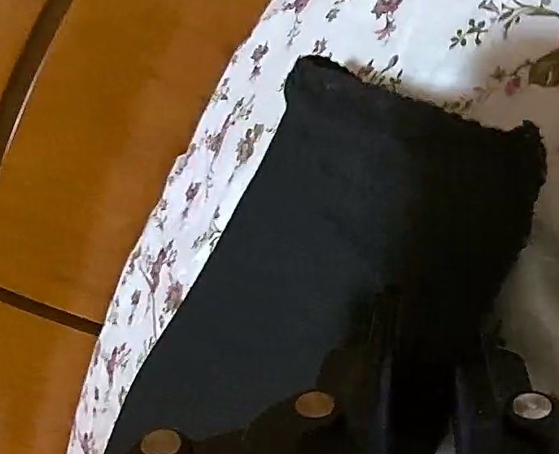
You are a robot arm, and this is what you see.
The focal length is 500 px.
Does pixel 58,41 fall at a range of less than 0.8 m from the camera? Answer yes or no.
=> Yes
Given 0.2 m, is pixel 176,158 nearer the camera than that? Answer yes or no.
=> No
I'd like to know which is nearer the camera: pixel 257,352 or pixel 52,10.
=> Pixel 257,352
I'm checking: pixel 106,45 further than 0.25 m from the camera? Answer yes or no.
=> Yes
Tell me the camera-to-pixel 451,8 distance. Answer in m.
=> 0.168 m
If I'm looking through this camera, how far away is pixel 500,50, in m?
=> 0.140 m
